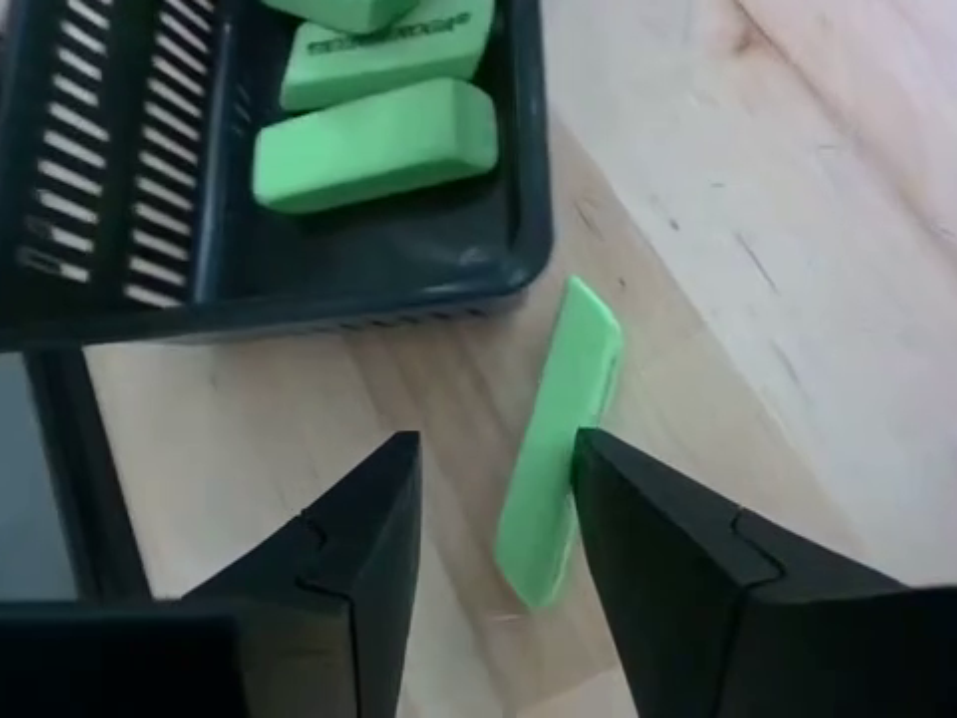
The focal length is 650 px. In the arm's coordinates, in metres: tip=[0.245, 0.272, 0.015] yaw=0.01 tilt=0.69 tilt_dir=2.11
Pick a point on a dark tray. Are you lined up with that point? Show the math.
Dark tray: pixel (114, 220)
Where the gripper would land if lowered straight down: (544, 471)
Error right in the picture ≈ -0.096 m
Error up in the picture ≈ 0.059 m
Picture right, in the arm's axes = (cos(yaw), sin(yaw)) = (cos(0.01), sin(0.01)) = (1.000, 0.010)
Picture up, in the arm's axes = (-sin(yaw), cos(yaw)) = (-0.010, 1.000)
Move = error right × picture right + error up × picture up = -0.096 × (1.000, 0.010) + 0.059 × (-0.010, 1.000) = (-0.097, 0.058) m
Target = tip + move = (0.245, 0.272) + (-0.097, 0.058) = (0.148, 0.330) m
Distance to move = √((-0.097)² + 0.058²) = 0.113 m
Lined up (within 0.02 m)? 0.113 ≥ 0.02, so no
